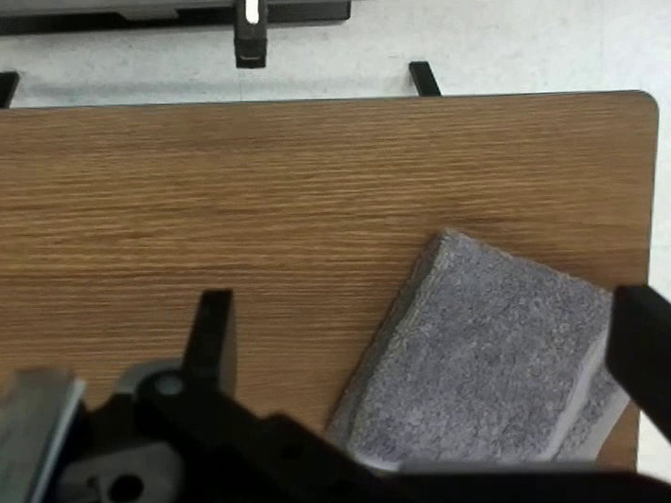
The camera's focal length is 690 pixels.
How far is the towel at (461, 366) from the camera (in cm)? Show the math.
Real size ≈ 18.5 cm
Opposite edges: (377, 333), (612, 427)
Size in pixels = √((612 - 377)² + (427 - 333)²) = 253 px
Depth = focal length · real size / size in pixels = 690 · 18.5 / 253 = 50.5 cm
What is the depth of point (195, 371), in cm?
12.2
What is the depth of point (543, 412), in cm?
49.3
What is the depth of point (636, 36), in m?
1.189
